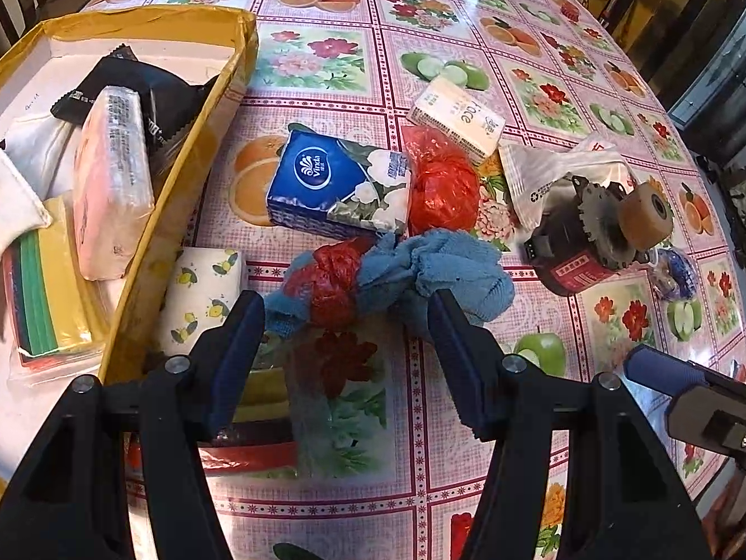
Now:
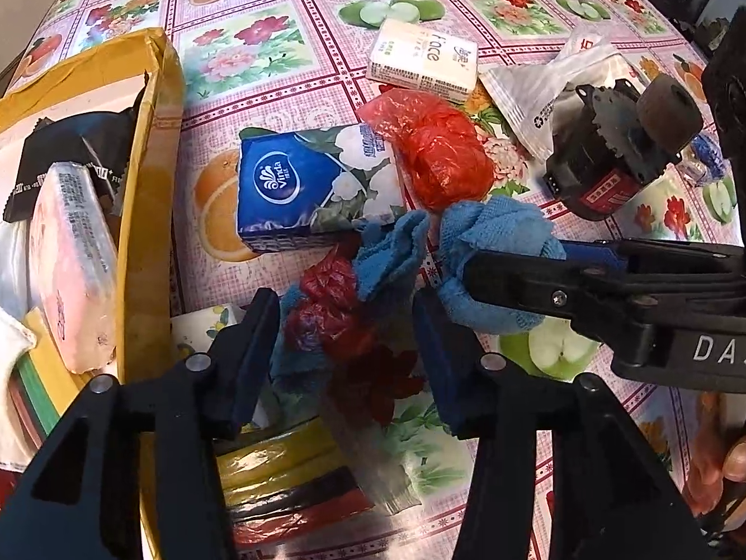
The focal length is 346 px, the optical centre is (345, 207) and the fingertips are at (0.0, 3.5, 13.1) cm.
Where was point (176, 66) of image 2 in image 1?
[255, 51]
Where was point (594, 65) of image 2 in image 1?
[597, 165]
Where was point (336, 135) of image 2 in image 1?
[370, 152]
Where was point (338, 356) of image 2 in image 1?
[322, 319]
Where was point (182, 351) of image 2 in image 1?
[186, 274]
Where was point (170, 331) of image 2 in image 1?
[177, 256]
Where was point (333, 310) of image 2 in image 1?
[332, 281]
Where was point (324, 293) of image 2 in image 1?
[330, 266]
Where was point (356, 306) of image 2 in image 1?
[353, 287]
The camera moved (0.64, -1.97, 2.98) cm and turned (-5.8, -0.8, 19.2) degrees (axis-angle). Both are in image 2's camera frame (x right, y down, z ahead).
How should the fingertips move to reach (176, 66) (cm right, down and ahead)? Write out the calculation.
Match in image 1: (255, 51)
Lens distortion: too large to triangulate
Estimated depth ≈ 17.6 cm
Right of the camera ≈ -10.0 cm
Down from the camera ≈ -8.4 cm
From the fingertips = (right, down, depth) − fingertips = (-10.0, -8.4, 17.6) − (0.0, 3.5, 13.1) = (-10.0, -11.9, 4.5) cm
Between the fingers? no
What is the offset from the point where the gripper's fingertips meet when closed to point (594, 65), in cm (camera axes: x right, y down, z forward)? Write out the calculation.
Match in image 1: (597, 165)
Lens distortion: too large to triangulate
Estimated depth ≈ 15.0 cm
Right of the camera ≈ 14.6 cm
Down from the camera ≈ -8.3 cm
From the fingertips = (right, down, depth) − fingertips = (14.6, -8.3, 15.0) − (0.0, 3.5, 13.1) = (14.6, -11.8, 1.9) cm
Between the fingers? no
